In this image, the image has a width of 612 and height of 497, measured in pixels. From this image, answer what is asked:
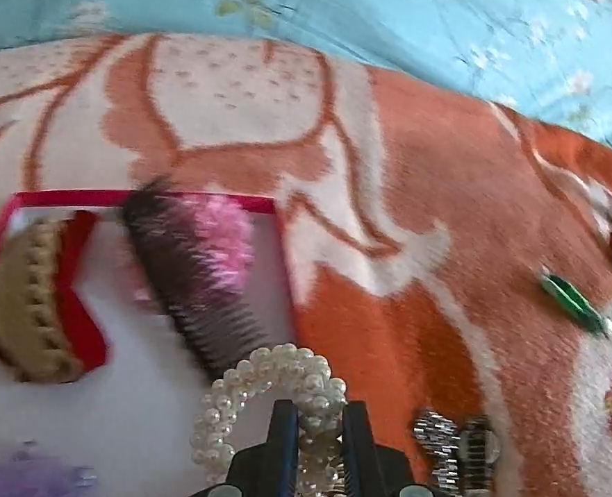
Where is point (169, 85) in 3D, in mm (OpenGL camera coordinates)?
(-144, 177, -420)

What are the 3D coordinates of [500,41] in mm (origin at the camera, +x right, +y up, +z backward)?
(279, 313, -533)

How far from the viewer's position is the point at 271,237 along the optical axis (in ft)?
1.04

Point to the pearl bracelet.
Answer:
(262, 397)

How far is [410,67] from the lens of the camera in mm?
529

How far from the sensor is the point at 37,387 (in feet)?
0.66

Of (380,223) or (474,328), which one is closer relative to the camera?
(474,328)

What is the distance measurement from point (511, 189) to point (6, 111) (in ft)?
1.86

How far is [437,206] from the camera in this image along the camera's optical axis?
427 millimetres

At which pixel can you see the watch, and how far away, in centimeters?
(460,452), 24.7 centimeters

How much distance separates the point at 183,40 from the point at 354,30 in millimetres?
207

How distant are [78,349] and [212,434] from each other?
0.14 metres

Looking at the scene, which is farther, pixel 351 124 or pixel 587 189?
pixel 587 189

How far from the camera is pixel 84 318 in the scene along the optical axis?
0.741ft

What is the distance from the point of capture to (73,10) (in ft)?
1.29

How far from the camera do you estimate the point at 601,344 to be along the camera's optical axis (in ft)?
1.05

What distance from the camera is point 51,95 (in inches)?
14.70

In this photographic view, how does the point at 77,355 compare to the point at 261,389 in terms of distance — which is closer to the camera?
the point at 261,389

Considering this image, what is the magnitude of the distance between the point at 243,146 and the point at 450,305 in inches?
9.46
